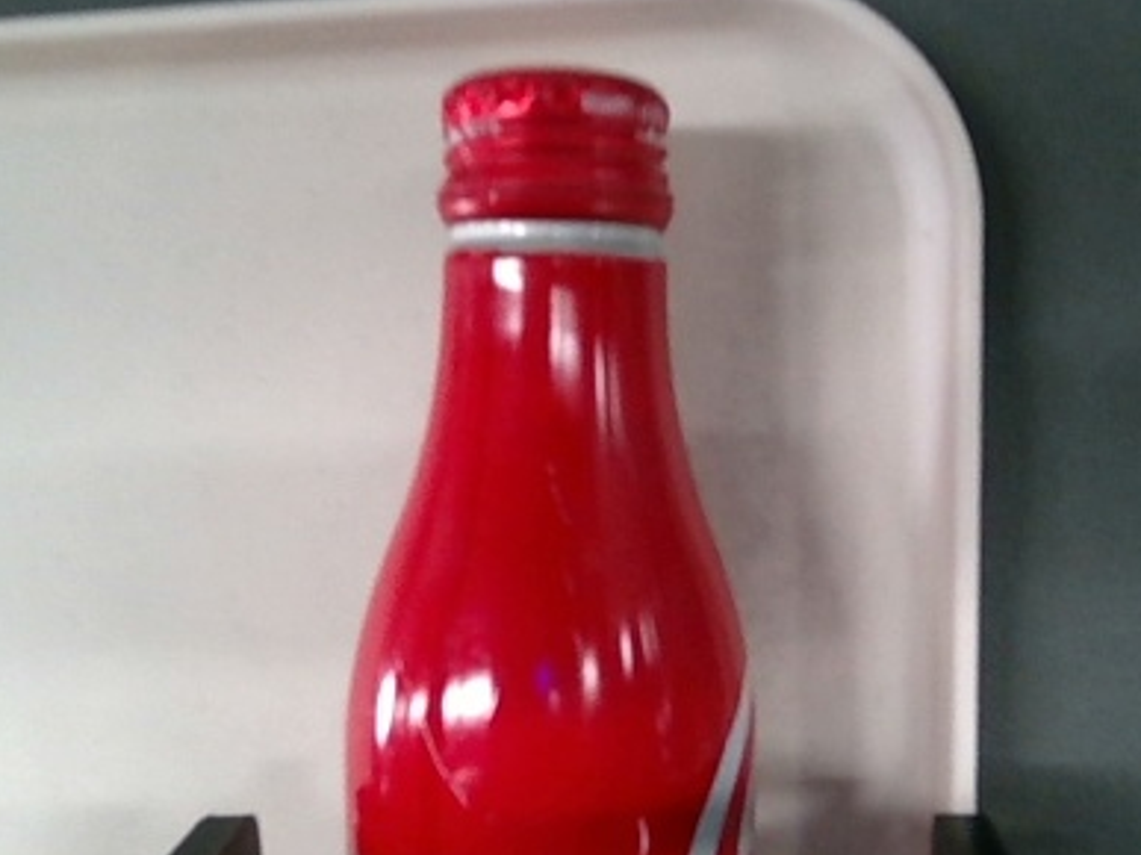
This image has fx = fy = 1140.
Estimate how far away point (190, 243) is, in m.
0.181
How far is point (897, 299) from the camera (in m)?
0.165
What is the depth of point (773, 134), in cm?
16.6
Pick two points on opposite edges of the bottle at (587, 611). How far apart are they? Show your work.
Physical size: about 4.6 cm
Opposite edges: (370, 611), (735, 611)
Size in the image = 735 - 370 = 365 px
